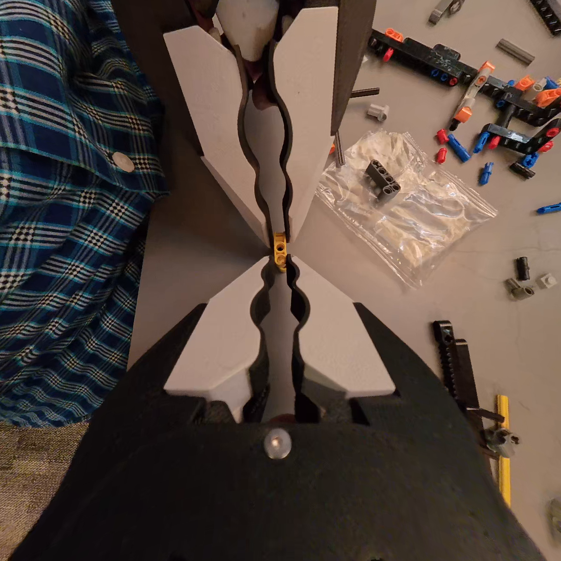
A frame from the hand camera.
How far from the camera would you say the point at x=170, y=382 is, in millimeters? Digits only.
65
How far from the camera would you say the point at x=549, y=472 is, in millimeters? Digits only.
144
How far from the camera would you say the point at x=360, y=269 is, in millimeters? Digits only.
169
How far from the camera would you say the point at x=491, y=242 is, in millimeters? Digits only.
170
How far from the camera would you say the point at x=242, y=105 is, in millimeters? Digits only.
100
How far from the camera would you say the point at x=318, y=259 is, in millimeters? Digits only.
171
